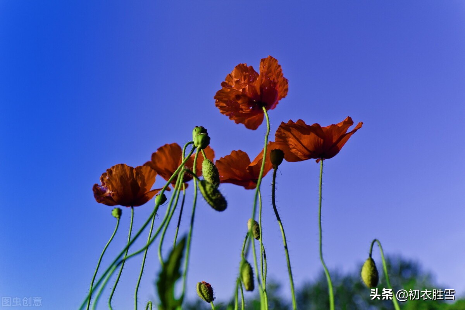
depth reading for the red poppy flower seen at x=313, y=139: 532 millimetres
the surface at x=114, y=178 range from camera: 542 millimetres
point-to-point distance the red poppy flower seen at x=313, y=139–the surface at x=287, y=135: 22 millimetres
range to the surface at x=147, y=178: 555 millimetres
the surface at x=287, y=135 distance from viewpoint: 532 millimetres
